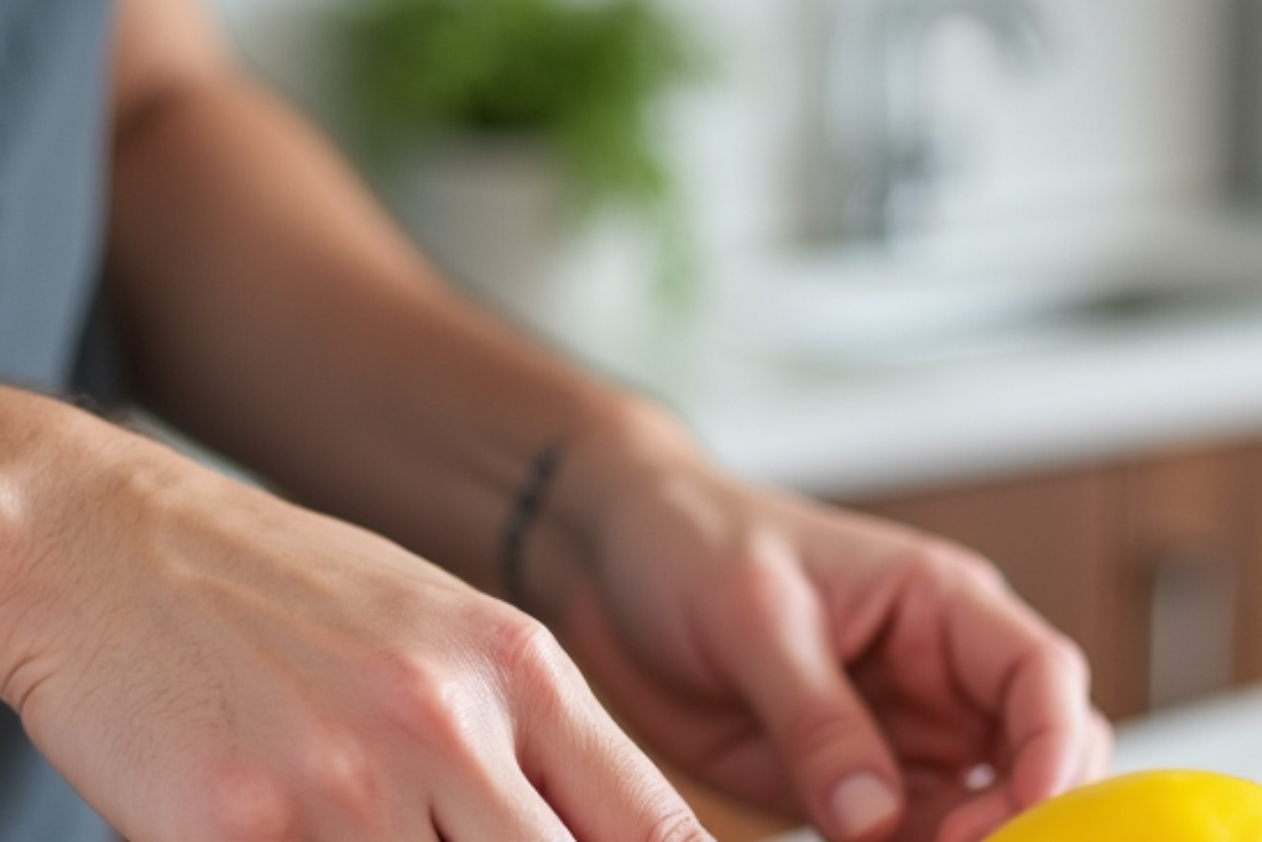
[request] depth from camera for the black thread bracelet at (527, 517)
[centimetres] Answer in JSON.
[reply] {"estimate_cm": 103.2}
